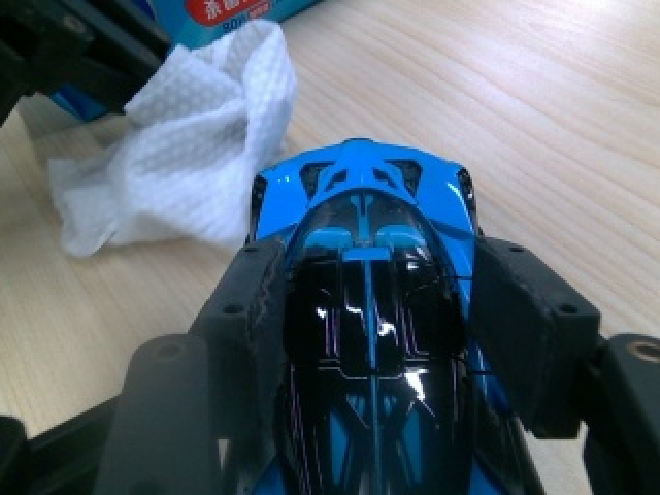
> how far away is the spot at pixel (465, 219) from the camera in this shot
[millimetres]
118 mm
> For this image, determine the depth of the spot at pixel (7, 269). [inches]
6.2 in
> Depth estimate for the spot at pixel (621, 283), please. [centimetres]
13.5 cm
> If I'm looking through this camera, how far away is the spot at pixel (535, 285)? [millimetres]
71 mm
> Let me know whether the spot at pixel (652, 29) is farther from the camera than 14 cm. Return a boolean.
true
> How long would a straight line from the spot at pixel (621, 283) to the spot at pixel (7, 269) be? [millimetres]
204 mm
